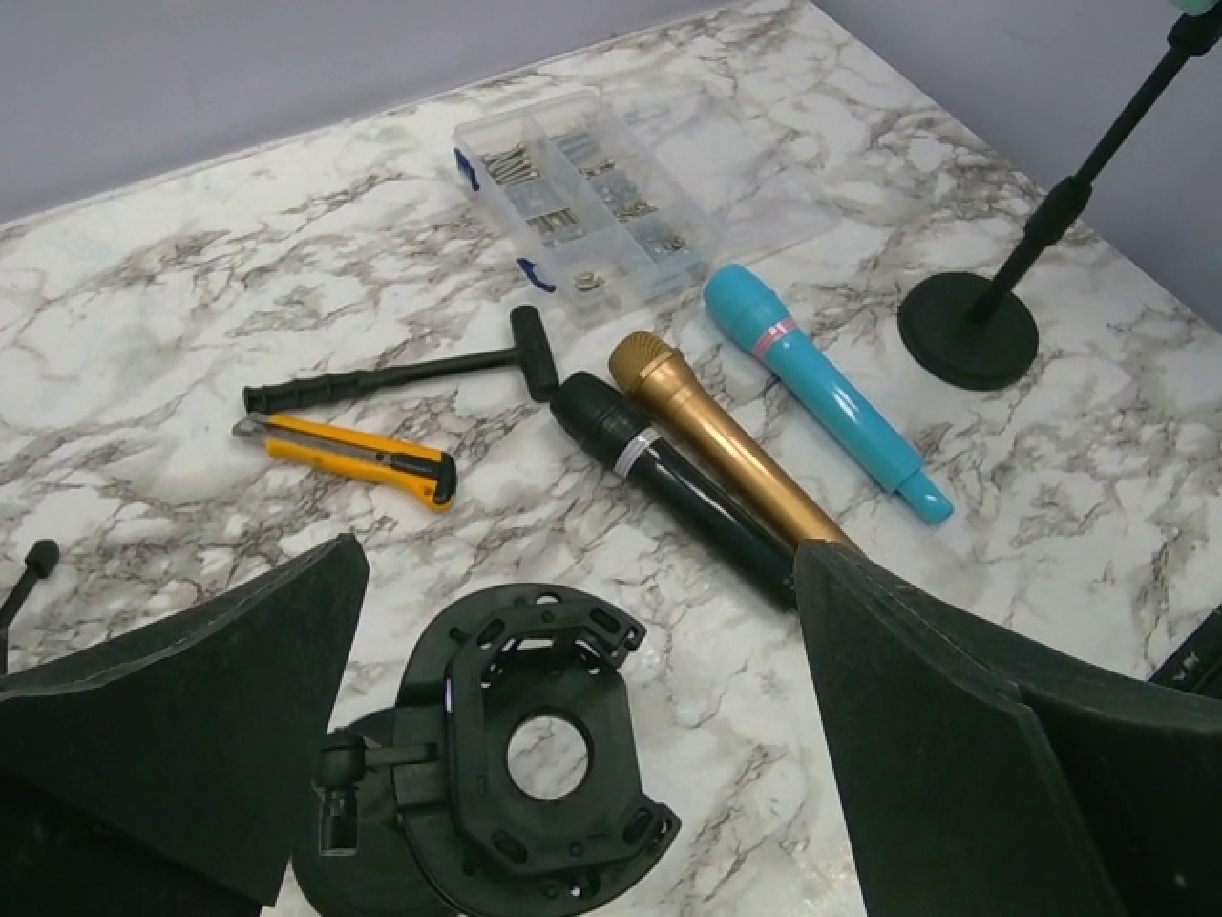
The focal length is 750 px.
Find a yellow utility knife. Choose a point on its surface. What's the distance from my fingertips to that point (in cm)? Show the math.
Where the fingertips would meet: at (584, 562), depth: about 14.9 cm
Yellow utility knife: at (426, 472), depth: about 46.4 cm
Ahead = object depth - fingertip depth = 46.4 - 14.9 = 31.5 cm
Right of the fingertips: about -11.1 cm
Down from the fingertips: about -1.6 cm
Distance = sqrt(ahead^2 + right^2 + down^2) = sqrt(31.5^2 + (-11.1)^2 + (-1.6)^2) = 33.4 cm
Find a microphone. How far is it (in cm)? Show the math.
Pixel: (753, 316)
Edges: (714, 277), (950, 514)
Span in the image = sqrt((950 - 714)^2 + (514 - 277)^2) = 334 px
Real span: about 23.4 cm
Depth = focal length * real span / span in the image = 750 * 23.4 / 334 = 52.5 cm
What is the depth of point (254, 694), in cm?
10.4
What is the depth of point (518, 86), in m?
0.689
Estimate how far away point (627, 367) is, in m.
0.500
